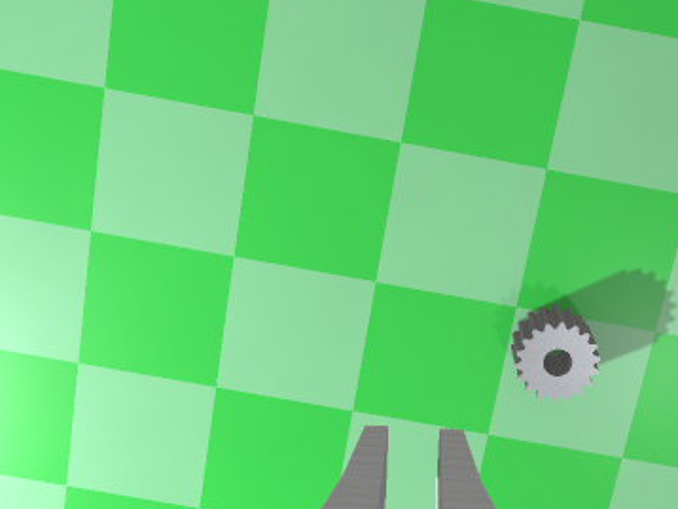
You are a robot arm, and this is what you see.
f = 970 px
[request] From where this photo was taken, how far away is the surface at 402,0, in cm? No need to be exact.
[reply] Approx. 27 centimeters.
[request] Any idea how far the gear at 559,366 is from the surface at 402,0, in cm? No need to be exact.
[reply] Approx. 12 centimeters.
[request] how far away is the surface at 252,290 from the camera in this shot
Report lengths in cm. No need to be exact.
[reply] Approx. 30 centimeters.
